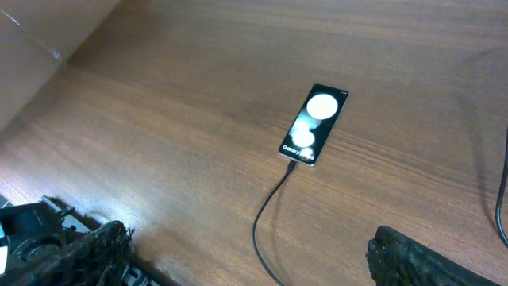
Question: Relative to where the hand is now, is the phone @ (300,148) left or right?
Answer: right

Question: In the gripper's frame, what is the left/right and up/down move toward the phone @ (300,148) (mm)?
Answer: right 85 millimeters, down 130 millimeters

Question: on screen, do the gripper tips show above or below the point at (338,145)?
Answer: below

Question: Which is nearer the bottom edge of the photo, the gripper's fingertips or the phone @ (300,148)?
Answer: the gripper's fingertips

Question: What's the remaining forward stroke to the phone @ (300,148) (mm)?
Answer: approximately 345 millimeters

